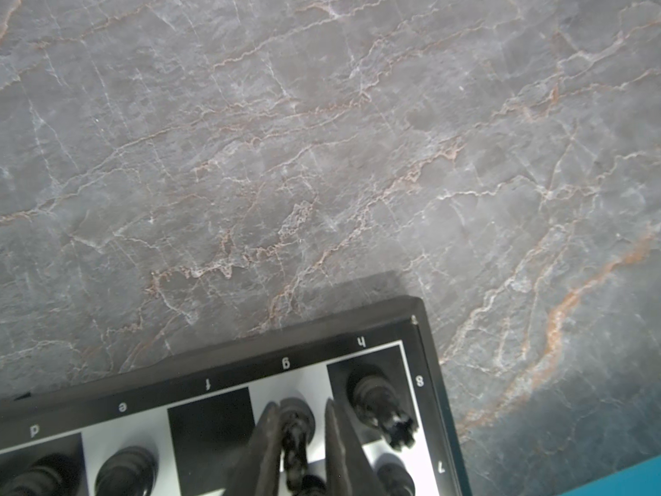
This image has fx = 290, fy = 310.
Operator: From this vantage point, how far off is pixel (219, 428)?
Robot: 0.108 m
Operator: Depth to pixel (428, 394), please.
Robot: 0.122 m
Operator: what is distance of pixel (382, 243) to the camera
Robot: 0.144 m
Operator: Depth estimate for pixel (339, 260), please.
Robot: 0.140 m
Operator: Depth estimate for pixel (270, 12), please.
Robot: 0.150 m
